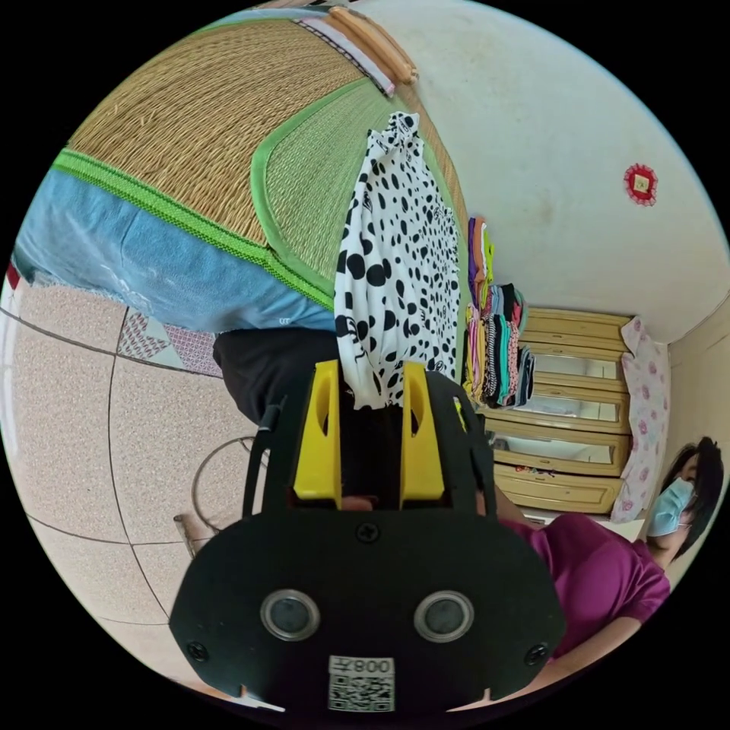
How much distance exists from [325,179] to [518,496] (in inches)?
122.24

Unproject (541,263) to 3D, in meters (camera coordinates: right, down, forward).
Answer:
(1.736, -1.058, 1.541)

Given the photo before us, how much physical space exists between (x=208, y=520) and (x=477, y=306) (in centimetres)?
239.5

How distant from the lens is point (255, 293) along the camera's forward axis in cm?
23.8

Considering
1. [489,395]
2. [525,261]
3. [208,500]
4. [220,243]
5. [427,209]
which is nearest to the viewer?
[220,243]

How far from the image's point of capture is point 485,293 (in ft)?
4.83

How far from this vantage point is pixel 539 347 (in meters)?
2.15

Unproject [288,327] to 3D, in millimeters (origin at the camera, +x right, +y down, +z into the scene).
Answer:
(-142, -77, 365)

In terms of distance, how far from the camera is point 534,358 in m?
1.82

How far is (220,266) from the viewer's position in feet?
0.60

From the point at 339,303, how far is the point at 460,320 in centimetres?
106.1

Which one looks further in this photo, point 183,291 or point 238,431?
point 238,431

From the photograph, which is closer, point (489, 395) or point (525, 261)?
point (489, 395)

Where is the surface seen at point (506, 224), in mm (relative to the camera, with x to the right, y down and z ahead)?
(1163, -1211, 1309)

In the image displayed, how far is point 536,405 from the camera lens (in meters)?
2.11

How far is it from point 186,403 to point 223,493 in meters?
0.54

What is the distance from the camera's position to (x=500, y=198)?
108.7cm

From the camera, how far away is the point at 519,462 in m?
2.02

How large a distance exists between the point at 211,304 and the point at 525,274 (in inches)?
104.24

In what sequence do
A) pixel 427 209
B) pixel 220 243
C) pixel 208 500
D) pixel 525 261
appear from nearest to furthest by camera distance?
pixel 220 243, pixel 427 209, pixel 208 500, pixel 525 261

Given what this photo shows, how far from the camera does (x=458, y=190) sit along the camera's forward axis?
1081 millimetres

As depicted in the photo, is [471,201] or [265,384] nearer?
[265,384]

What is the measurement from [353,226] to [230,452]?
111.7cm
